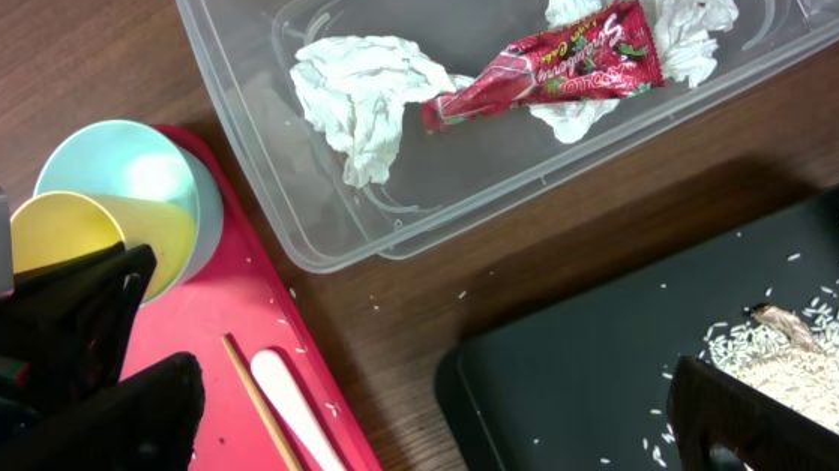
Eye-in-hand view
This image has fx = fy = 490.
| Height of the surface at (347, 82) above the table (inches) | 1.1 |
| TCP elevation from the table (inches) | 8.5 |
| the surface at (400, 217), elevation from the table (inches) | 0.0 |
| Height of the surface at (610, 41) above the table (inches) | 1.4 |
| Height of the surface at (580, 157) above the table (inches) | 0.0 |
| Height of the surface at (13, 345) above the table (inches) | 6.3 |
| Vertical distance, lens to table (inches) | 12.3 |
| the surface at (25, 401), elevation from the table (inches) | 6.6 |
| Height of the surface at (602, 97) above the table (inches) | 1.2 |
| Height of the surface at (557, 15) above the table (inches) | 0.9 |
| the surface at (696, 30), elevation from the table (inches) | 1.0 |
